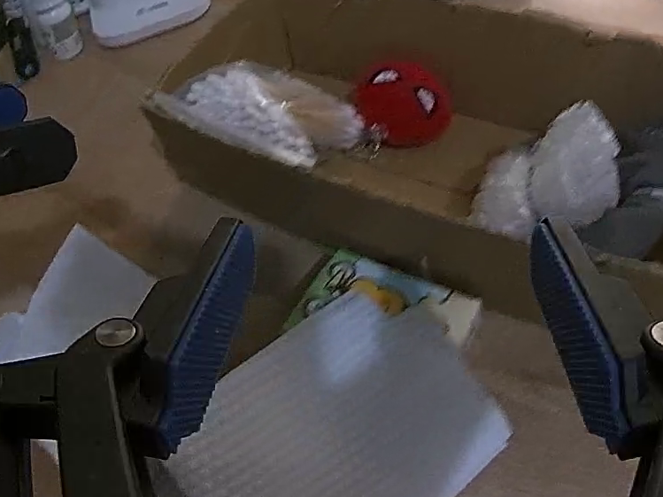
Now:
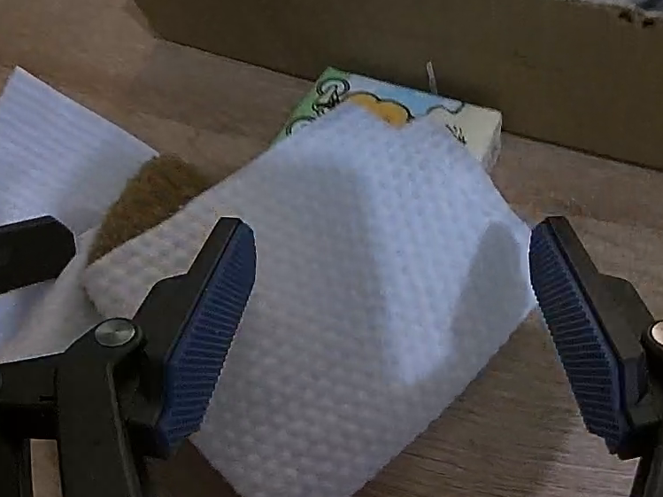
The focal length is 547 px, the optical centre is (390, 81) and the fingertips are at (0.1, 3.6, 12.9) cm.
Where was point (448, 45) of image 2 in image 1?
[438, 251]
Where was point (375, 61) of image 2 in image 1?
[379, 247]
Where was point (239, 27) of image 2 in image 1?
[260, 200]
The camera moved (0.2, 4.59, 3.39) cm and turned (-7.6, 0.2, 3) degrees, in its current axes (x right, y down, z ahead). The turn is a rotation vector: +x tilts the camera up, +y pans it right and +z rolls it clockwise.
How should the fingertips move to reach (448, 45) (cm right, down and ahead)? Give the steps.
In image 1: (438, 251)
Lens distortion: small
With the camera's turn undone = (438, 251) rotated by (7.6, -0.2, -3) degrees = (441, 172)
Parallax in y = 172 - 45 = 127 px
Pixels from centre = 172 - 81 = 91 px
Depth = (focal length * move down - pixels from centre * move ahead) / parallax = (547 * 4.59 - 91 * 3.39) / 127 = (2510.73 - 308.49) / 127 = 2202.24 / 127 = 17.3 cm
Right of the camera = (x - centre x) * depth / focal length = (448 - 390) * 17.3 / 547 = 1.8 cm
Down from the camera = (y - centre y) * depth / focal length = (45 - 81) * 17.3 / 547 = -1.1 cm
Offset = (right, down, depth) - fingertips = (1.8, -1.1, 17.3) - (0.1, 3.6, 12.9) = (1.7, -4.7, 4.4) cm
Between the fingers? no
